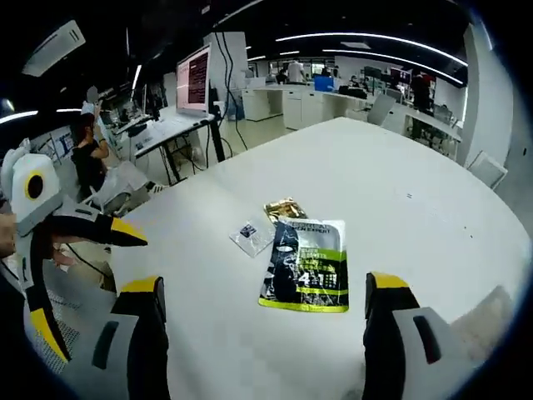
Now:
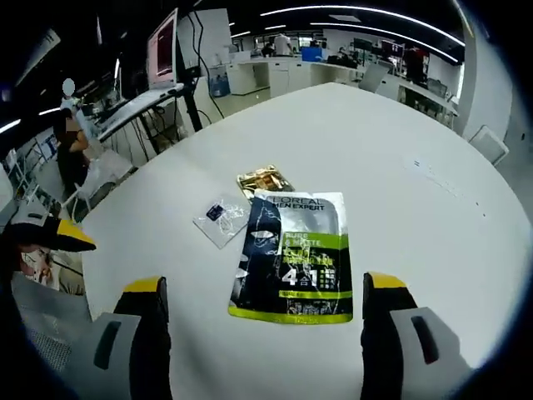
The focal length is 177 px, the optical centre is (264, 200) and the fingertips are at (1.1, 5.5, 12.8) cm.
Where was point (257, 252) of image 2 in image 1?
[281, 260]
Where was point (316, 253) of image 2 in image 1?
[323, 263]
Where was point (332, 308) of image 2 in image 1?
[334, 301]
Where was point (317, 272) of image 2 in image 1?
[324, 275]
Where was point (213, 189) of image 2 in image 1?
[244, 213]
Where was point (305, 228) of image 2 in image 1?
[315, 245]
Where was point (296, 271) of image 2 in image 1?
[308, 274]
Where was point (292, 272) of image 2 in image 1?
[306, 275]
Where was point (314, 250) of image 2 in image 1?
[322, 261]
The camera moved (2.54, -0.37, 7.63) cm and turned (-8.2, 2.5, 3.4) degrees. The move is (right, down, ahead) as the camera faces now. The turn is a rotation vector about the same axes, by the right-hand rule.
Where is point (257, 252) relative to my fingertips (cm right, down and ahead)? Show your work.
Same point in image 1: (281, 260)
Lens distortion: too large to triangulate
Estimated depth ≈ 18.4 cm
Right of the camera = (x - centre x) * depth / focal length = (257 - 264) * 18.4 / 177 = -0.7 cm
Down from the camera = (y - centre y) * depth / focal length = (252 - 200) * 18.4 / 177 = 5.4 cm
Offset = (right, down, depth) - fingertips = (-0.7, 5.4, 18.4) - (1.1, 5.5, 12.8) = (-1.8, -0.1, 5.6) cm
Between the fingers? no
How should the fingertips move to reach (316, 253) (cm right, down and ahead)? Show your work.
Same point in image 1: (323, 263)
Lens distortion: too large to triangulate
Estimated depth ≈ 17.2 cm
Right of the camera ≈ 5.4 cm
Down from the camera ≈ 5.5 cm
Offset = (right, down, depth) - fingertips = (5.4, 5.5, 17.2) - (1.1, 5.5, 12.8) = (4.3, 0.0, 4.4) cm
Between the fingers? no
